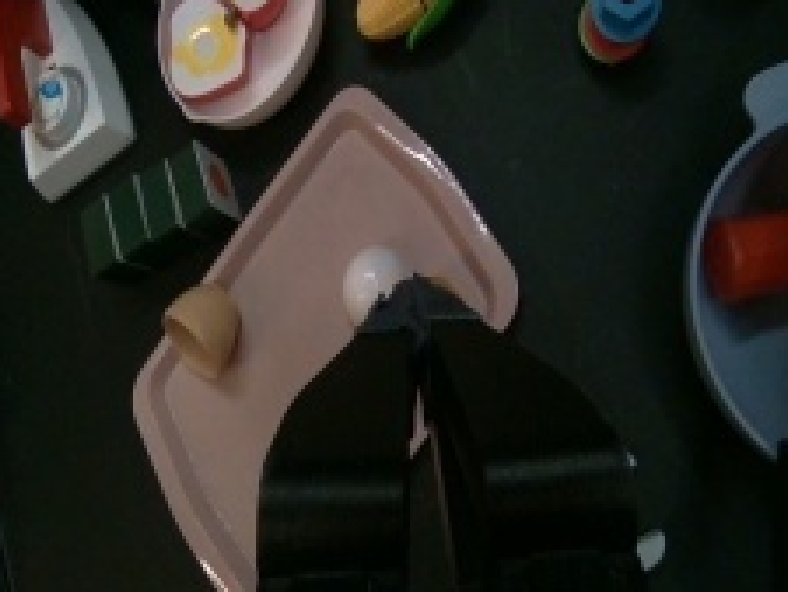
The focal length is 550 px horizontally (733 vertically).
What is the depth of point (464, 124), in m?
0.329
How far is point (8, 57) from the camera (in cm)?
35.7
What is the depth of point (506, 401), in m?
0.086
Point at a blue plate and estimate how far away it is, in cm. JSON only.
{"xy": [719, 355], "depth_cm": 25.1}
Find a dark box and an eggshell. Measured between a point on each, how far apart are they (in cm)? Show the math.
Dark box: pixel (155, 201), depth ≈ 34.7 cm
Eggshell: pixel (197, 320), depth ≈ 31.8 cm
Offset across the image ≈ 6.5 cm
Depth offset = 34.7 - 31.8 = 2.9 cm
Total distance = √(offset across the image² + depth offset²) = √(6.5² + 2.9²) = 7.1 cm
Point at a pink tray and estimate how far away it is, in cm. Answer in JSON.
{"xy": [225, 439], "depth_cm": 34.0}
